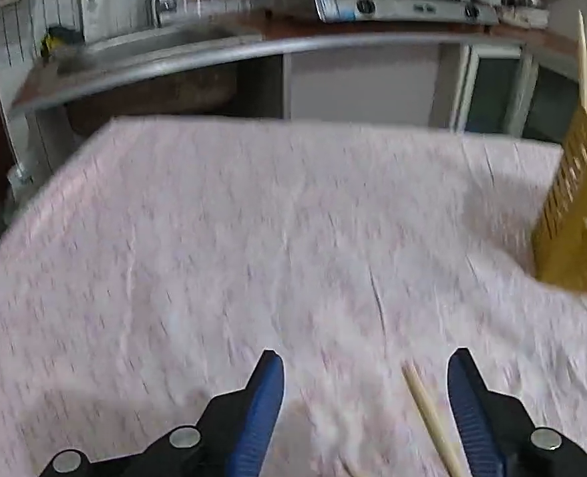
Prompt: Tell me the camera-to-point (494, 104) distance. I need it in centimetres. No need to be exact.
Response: The distance from the camera to point (494, 104) is 132 cm.

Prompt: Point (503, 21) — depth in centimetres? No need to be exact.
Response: Point (503, 21) sits 143 cm from the camera.

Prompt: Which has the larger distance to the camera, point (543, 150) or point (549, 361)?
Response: In this photo, of point (543, 150) and point (549, 361), the more distant one is point (543, 150).

